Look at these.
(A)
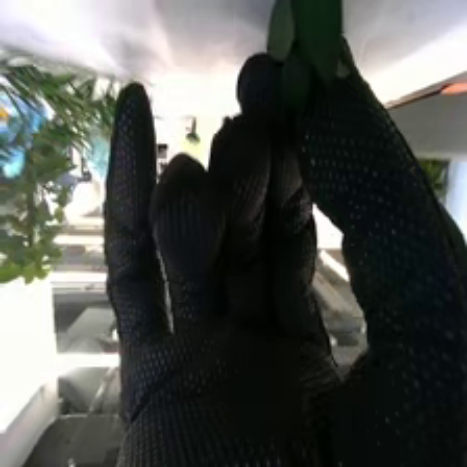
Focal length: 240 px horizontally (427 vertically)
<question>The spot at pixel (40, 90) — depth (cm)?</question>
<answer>10.4 cm, roughly.</answer>
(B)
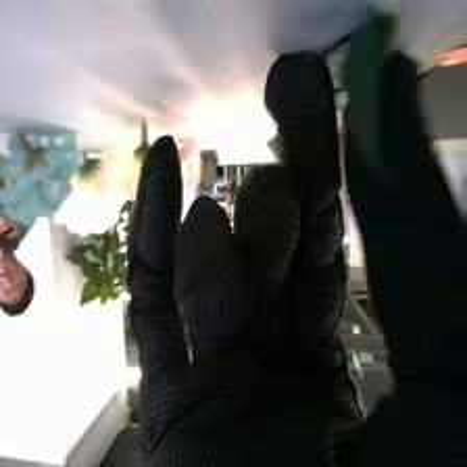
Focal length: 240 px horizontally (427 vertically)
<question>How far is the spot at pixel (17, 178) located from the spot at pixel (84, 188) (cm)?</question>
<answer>Around 6.2 cm, point to point.</answer>
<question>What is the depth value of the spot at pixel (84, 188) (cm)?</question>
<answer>Close to 20.0 cm.</answer>
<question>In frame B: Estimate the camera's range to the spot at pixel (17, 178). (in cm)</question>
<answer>13.8 cm or so.</answer>
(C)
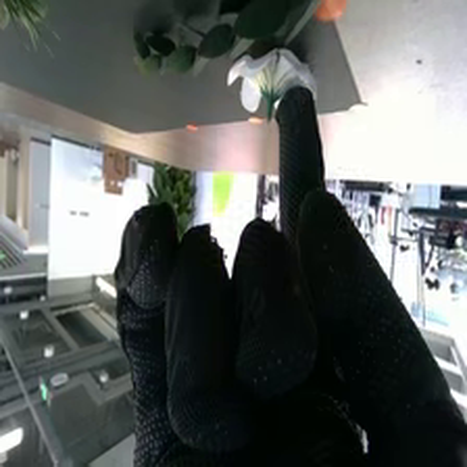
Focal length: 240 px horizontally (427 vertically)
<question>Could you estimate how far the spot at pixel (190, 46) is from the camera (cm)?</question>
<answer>It's 13.2 cm away.</answer>
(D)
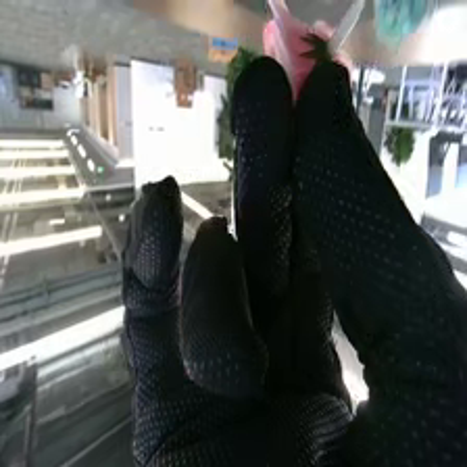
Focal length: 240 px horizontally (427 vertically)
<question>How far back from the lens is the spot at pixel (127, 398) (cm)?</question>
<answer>Depth: 282.7 cm.</answer>
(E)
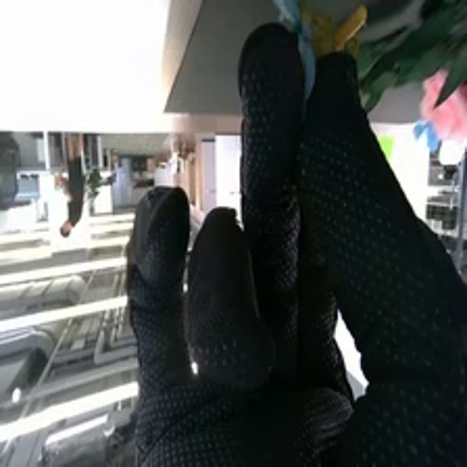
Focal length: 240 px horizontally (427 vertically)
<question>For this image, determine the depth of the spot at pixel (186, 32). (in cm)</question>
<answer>Estimated at 11.6 cm.</answer>
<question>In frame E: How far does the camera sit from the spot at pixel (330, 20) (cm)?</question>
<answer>Roughly 10.7 cm.</answer>
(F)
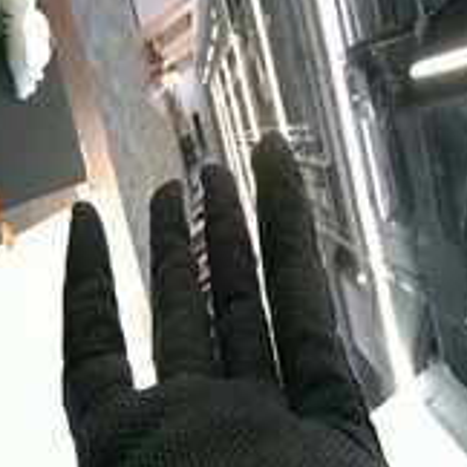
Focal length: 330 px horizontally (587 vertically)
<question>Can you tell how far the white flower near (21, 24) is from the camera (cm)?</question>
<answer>That's 25.9 cm.</answer>
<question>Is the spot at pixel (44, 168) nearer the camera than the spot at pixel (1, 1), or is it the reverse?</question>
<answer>The spot at pixel (1, 1) is nearer the lens.</answer>
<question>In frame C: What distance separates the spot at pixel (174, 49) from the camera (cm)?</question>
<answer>Around 13.1 cm.</answer>
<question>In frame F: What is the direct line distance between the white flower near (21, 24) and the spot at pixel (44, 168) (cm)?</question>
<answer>Just about 7.7 cm.</answer>
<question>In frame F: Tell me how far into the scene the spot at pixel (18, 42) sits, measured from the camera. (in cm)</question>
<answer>It's roughly 26.3 cm from the lens.</answer>
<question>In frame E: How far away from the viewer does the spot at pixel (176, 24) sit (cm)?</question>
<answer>About 11.1 cm.</answer>
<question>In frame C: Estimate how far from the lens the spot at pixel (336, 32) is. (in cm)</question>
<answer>11.9 cm or so.</answer>
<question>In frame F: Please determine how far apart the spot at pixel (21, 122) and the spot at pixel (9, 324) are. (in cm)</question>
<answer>approx 11.8 cm</answer>
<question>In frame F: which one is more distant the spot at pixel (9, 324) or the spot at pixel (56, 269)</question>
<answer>I think the spot at pixel (56, 269).</answer>
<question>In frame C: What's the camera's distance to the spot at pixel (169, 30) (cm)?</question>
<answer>Maybe 13.4 cm.</answer>
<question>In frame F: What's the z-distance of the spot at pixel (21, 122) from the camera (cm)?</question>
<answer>Its depth is about 27.7 cm.</answer>
